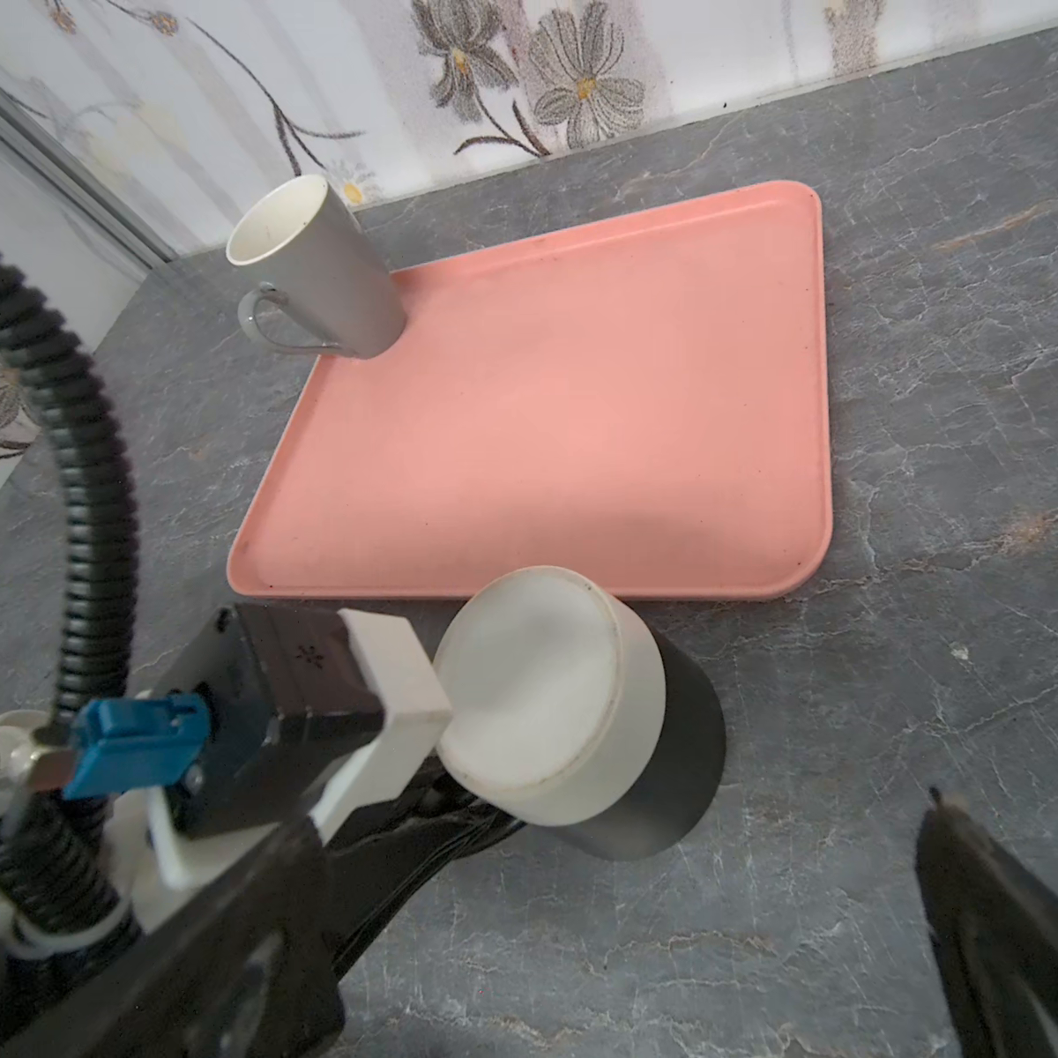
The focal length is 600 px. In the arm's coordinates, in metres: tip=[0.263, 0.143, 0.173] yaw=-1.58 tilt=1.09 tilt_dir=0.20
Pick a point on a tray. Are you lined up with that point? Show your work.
Tray: pixel (577, 412)
Spot straight below the gripper: (773, 892)
Error right in the image ≈ -0.082 m
Error up in the image ≈ 0.235 m
Image right, in the arm's axes = (cos(yaw), sin(yaw)) = (cos(-1.58), sin(-1.58)) = (-0.009, -1.000)
Image up, in the arm's axes = (-sin(yaw), cos(yaw)) = (1.000, -0.009)
Move = error right × image right + error up × image up = -0.082 × (-0.009, -1.000) + 0.235 × (1.000, -0.009) = (0.236, 0.080) m
Target = tip + move = (0.263, 0.143) + (0.236, 0.080) = (0.499, 0.223) m
Length of the move = √(0.236² + 0.080²) = 0.249 m
Lined up (within 0.02 m)? 0.249 ≥ 0.02, so no
